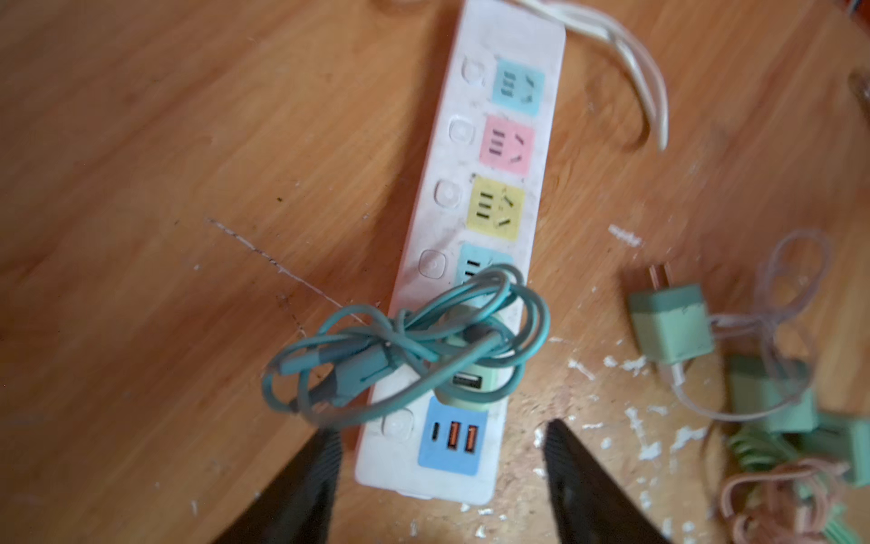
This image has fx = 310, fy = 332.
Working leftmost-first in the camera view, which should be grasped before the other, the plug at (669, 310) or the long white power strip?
The long white power strip

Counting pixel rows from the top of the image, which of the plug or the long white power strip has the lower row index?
The long white power strip

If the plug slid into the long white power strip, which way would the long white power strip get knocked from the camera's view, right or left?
Left

